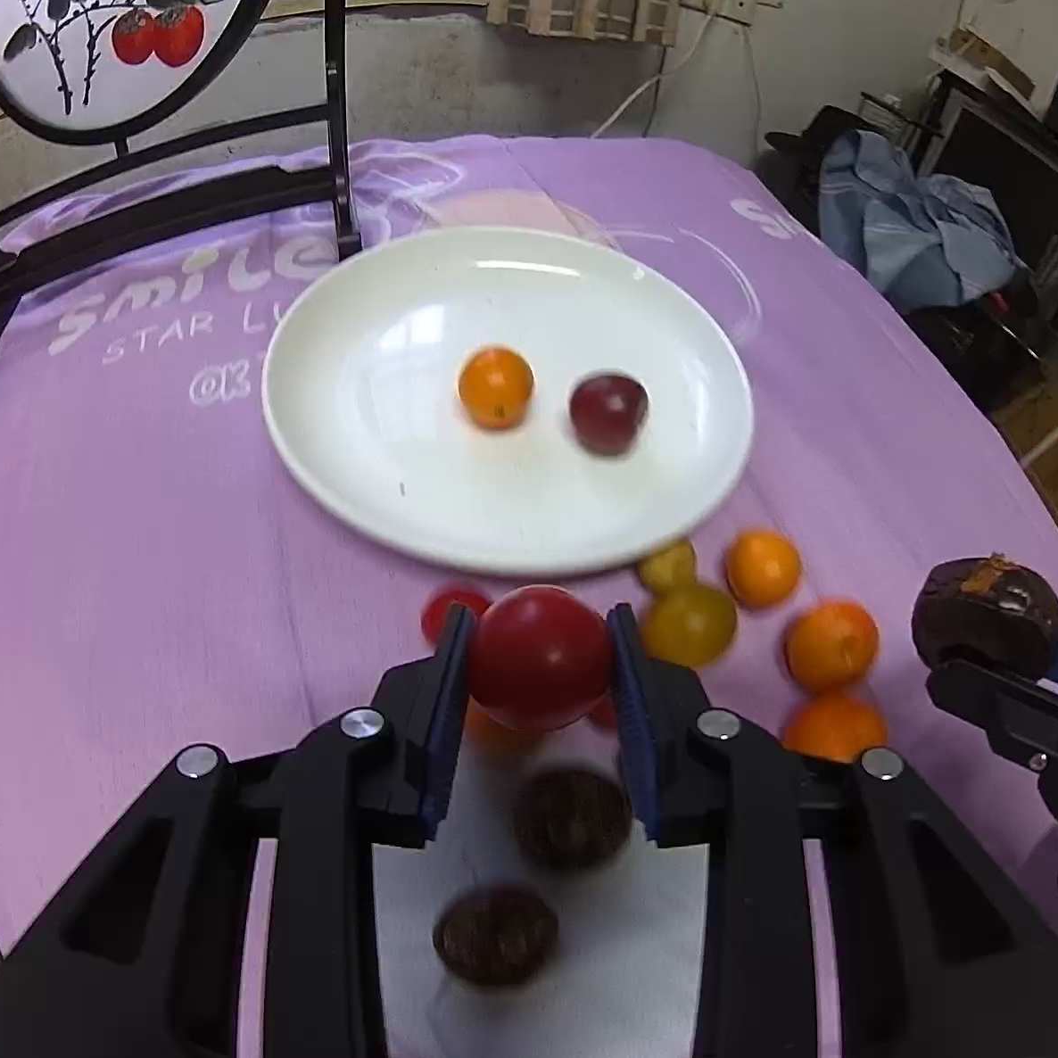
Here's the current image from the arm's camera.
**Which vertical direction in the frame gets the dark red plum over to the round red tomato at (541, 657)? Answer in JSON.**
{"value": "down"}

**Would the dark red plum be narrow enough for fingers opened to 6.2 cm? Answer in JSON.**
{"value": true}

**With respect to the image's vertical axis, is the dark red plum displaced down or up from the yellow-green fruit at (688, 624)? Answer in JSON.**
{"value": "up"}

